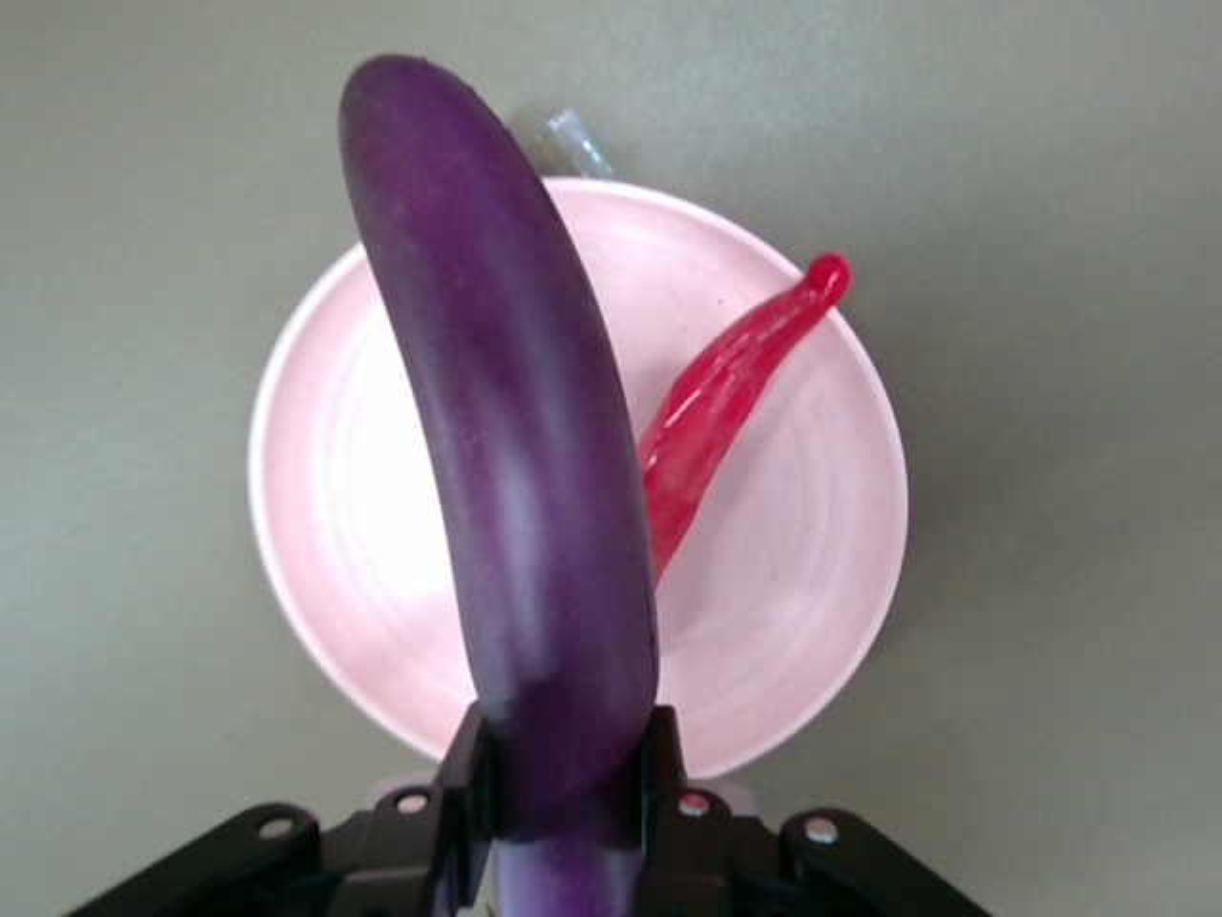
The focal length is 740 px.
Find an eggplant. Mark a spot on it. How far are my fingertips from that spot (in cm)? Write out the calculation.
Where the fingertips would meet: pixel (570, 746), depth ~ 16.4 cm
Eggplant: pixel (482, 277), depth ~ 11.4 cm
Forward = object depth - fingertip depth = 11.4 - 16.4 = -5.0 cm
Right of the fingertips ~ -1.0 cm
Down from the fingertips ~ -9.1 cm
Straight-line distance = sqrt(forward**2 + right**2 + down**2) = sqrt((-5.0)**2 + (-1.0)**2 + (-9.1)**2) = 10.4 cm
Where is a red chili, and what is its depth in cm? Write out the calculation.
Position in the image: (715, 392)
Opposite edges: (681, 375), (745, 416)
Apparent size = sqrt((745 - 681)**2 + (416 - 375)**2) = 76 px
Physical size ~ 2.2 cm
Distance = focal length * physical size / apparent size = 740 * 2.2 / 76 = 21.4 cm
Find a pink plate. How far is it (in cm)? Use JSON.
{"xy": [774, 593], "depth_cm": 24.0}
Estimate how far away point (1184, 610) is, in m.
0.24
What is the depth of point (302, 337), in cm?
20.8
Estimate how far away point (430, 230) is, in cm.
11.4
